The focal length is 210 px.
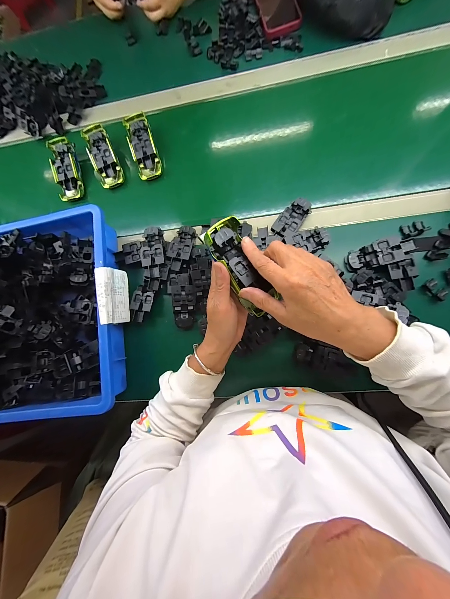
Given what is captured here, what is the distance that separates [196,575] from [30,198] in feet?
3.830

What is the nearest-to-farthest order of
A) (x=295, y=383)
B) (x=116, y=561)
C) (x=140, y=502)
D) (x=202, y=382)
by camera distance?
(x=116, y=561) < (x=140, y=502) < (x=202, y=382) < (x=295, y=383)

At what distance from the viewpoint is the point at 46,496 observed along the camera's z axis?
0.822 metres

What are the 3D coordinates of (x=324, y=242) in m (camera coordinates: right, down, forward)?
(0.180, -0.104, 0.383)

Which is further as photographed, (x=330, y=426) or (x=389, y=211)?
(x=389, y=211)

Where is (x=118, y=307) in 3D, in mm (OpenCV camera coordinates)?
(-197, 15, 389)

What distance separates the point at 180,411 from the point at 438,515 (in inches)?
10.89

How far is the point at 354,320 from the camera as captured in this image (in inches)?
8.47

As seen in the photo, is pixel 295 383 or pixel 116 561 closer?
pixel 116 561

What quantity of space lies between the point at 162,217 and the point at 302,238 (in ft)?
0.982

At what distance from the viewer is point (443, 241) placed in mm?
361

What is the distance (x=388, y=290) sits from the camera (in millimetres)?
352

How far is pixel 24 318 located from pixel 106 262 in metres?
0.173

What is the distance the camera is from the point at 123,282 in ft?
1.337

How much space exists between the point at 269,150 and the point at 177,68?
1.068 feet

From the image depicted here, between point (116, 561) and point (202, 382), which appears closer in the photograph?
point (116, 561)

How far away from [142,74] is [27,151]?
19.34 inches

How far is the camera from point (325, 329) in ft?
0.731

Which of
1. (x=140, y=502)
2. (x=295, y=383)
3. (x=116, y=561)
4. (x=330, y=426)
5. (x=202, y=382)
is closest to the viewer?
(x=116, y=561)

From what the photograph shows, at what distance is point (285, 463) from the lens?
8.18 inches

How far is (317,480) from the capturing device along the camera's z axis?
0.184 meters

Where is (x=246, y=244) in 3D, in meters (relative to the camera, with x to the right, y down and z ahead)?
(0.026, -0.068, 0.261)

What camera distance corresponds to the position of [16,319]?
1.250 ft
